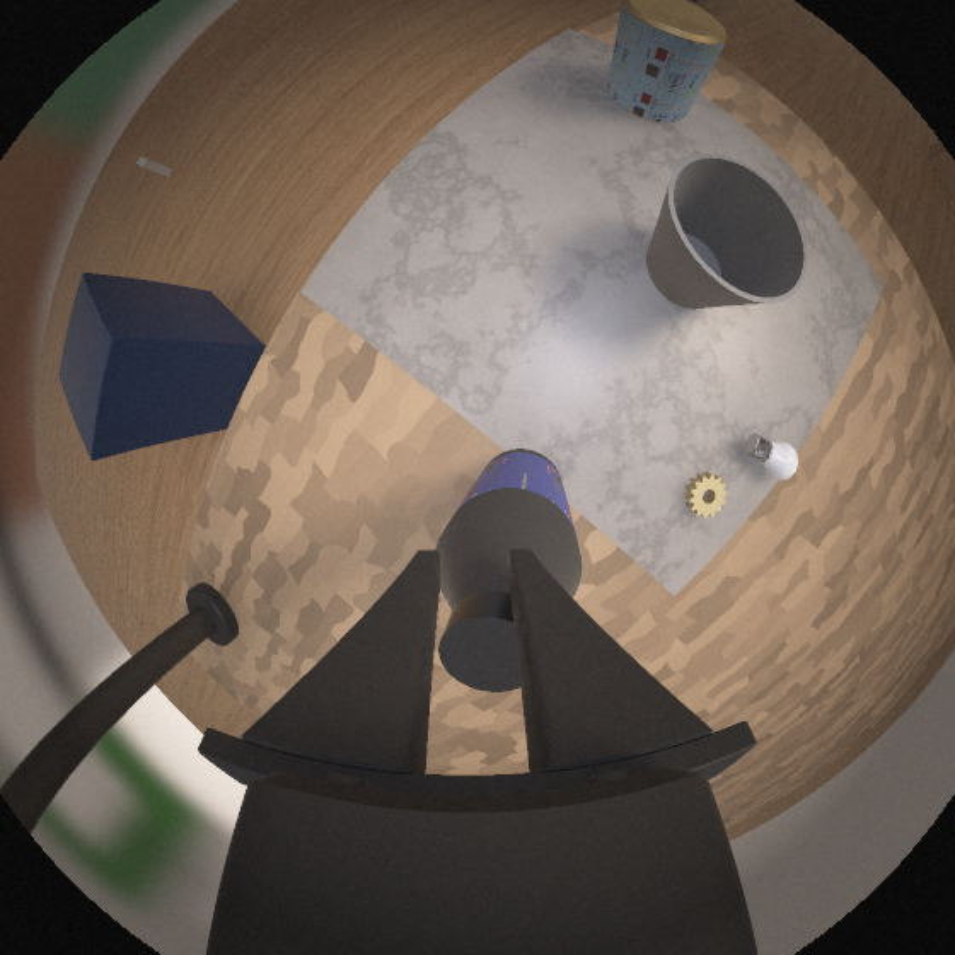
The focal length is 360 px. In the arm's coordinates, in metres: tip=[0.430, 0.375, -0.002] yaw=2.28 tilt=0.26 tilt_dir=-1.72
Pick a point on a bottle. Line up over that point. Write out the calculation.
Bottle: at (483, 563)
Spot straight below the gripper: (486, 529)
Gap right in the image ≈ 0.001 m
Gap up in the image ≈ -0.007 m
Image right, in the arm's axes = (cos(yaw), sin(yaw)) = (cos(2.28), sin(2.28)) = (-0.651, 0.759)
Image up, in the arm's axes = (-sin(yaw), cos(yaw)) = (-0.759, -0.651)
Move = gap right × image right + gap up × image up = 0.001 × (-0.651, 0.759) + (-0.007) × (-0.759, -0.651) = (0.005, 0.005) m
New position = tip + move = (0.430, 0.375) + (0.005, 0.005) = (0.435, 0.380) m
Distance to move = √(0.005² + 0.005²) = 0.007 m
Lined up before moving (within 0.02 m)? 0.007 < 0.02, so yes
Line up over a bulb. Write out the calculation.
Bulb: at (773, 456)
Spot straight below the gripper: (486, 529)
Gap right in the image ≈ 0.197 m
Gap up in the image ≈ 0.015 m
Image right, in the arm's axes = (cos(yaw), sin(yaw)) = (cos(2.28), sin(2.28)) = (-0.651, 0.759)
Image up, in the arm's axes = (-sin(yaw), cos(yaw)) = (-0.759, -0.651)
Move = gap right × image right + gap up × image up = 0.197 × (-0.651, 0.759) + 0.015 × (-0.759, -0.651) = (-0.140, 0.140) m
New position = tip + move = (0.430, 0.375) + (-0.140, 0.140) = (0.290, 0.515) m
Distance to move = √((-0.140)² + 0.140²) = 0.198 m
Lined up before moving (within 0.02 m)? 0.198 ≥ 0.02, so no
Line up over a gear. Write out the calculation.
Gear: at (710, 500)
Spot straight below the gripper: (486, 529)
Gap right in the image ≈ 0.153 m
Gap up in the image ≈ -0.024 m (measured in the arm's xy plane; from this camera angle, the point appears above the landing spot)
Image right, in the arm's axes = (cos(yaw), sin(yaw)) = (cos(2.28), sin(2.28)) = (-0.651, 0.759)
Image up, in the arm's axes = (-sin(yaw), cos(yaw)) = (-0.759, -0.651)
Move = gap right × image right + gap up × image up = 0.153 × (-0.651, 0.759) + (-0.024) × (-0.759, -0.651) = (-0.081, 0.132) m
New position = tip + move = (0.430, 0.375) + (-0.081, 0.132) = (0.349, 0.507) m
Distance to move = √((-0.081)² + 0.132²) = 0.155 m
Lined up before moving (within 0.02 m)? 0.155 ≥ 0.02, so no
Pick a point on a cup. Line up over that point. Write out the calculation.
Cup: at (725, 237)
Spot straight below the gripper: (486, 529)
Gap right in the image ≈ 0.153 m
Gap up in the image ≈ 0.169 m
Image right, in the arm's axes = (cos(yaw), sin(yaw)) = (cos(2.28), sin(2.28)) = (-0.651, 0.759)
Image up, in the arm's axes = (-sin(yaw), cos(yaw)) = (-0.759, -0.651)
Move = gap right × image right + gap up × image up = 0.153 × (-0.651, 0.759) + 0.169 × (-0.759, -0.651) = (-0.228, 0.006) m
New position = tip + move = (0.430, 0.375) + (-0.228, 0.006) = (0.202, 0.381) m
Distance to move = √((-0.228)² + 0.006²) = 0.228 m
Lined up before moving (within 0.02 m)? 0.228 ≥ 0.02, so no
